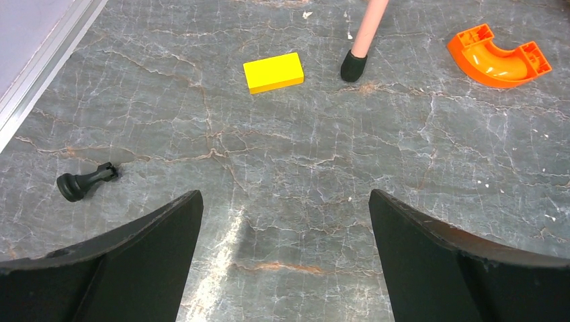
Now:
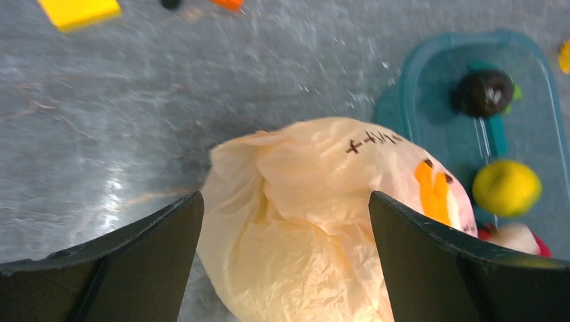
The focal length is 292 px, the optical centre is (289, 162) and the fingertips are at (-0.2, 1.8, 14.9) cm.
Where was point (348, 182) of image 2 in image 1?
out of view
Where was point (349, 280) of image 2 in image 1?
out of view
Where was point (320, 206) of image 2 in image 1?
out of view
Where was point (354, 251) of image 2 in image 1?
out of view
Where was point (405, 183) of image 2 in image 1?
out of view
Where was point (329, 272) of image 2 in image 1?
out of view
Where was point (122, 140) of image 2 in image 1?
[271, 200]
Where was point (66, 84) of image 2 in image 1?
[240, 137]
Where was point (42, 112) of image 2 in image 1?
[215, 159]
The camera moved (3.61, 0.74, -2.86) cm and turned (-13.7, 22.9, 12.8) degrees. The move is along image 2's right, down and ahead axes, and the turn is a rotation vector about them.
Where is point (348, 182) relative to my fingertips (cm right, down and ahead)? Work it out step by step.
Same point in image 1: out of view, so can't triangulate
Depth by eye ≈ 16.1 cm
Right of the camera = (x − centre x) × depth / focal length = (348 − 289) × 16.1 / 292 = 3.3 cm
Down from the camera = (y − centre y) × depth / focal length = (182 − 162) × 16.1 / 292 = 1.1 cm
Offset = (right, down, depth) − fingertips = (3.3, 1.1, 16.1) − (-0.2, 1.8, 14.9) = (3.5, -0.7, 1.2) cm
Between the fingers? maybe
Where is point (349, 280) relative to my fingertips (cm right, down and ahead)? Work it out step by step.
Same point in image 1: out of view, so can't triangulate
Depth by eye ≈ 16.0 cm
Right of the camera = (x − centre x) × depth / focal length = (349 − 289) × 16.0 / 292 = 3.3 cm
Down from the camera = (y − centre y) × depth / focal length = (280 − 162) × 16.0 / 292 = 6.5 cm
Offset = (right, down, depth) − fingertips = (3.3, 6.5, 16.0) − (-0.2, 1.8, 14.9) = (3.5, 4.7, 1.1) cm
Between the fingers? no
